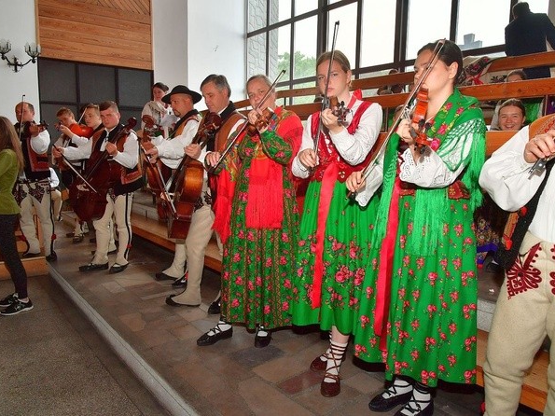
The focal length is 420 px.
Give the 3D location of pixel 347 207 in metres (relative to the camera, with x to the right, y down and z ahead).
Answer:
(0.33, 0.00, 1.95)

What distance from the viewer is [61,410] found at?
2.19 metres

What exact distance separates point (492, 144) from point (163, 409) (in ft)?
7.55

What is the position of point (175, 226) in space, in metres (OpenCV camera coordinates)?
(-0.76, 0.14, 3.12)

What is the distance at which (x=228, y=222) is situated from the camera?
2493 millimetres

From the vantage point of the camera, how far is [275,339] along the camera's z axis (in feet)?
8.98

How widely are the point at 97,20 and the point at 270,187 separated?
822cm

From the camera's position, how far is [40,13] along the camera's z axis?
790 cm

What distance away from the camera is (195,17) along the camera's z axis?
9253mm

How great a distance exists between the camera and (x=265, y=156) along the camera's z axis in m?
2.29

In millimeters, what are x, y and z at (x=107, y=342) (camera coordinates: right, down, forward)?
(-1200, 953, 2945)

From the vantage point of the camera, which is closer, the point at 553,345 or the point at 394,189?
the point at 553,345

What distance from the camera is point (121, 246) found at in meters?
4.32

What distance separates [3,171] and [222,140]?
72.8 inches

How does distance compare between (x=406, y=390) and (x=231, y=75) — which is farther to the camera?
(x=231, y=75)

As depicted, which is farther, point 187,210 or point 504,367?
point 187,210

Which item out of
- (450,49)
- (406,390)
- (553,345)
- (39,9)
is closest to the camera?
(553,345)

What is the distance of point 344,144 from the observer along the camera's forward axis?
178 centimetres

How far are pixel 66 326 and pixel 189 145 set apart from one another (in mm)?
1766

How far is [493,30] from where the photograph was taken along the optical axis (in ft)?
20.3

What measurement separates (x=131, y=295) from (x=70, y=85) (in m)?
6.58

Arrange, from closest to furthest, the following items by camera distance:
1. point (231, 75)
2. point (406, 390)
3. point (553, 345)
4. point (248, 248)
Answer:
1. point (553, 345)
2. point (406, 390)
3. point (248, 248)
4. point (231, 75)

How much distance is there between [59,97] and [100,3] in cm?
218
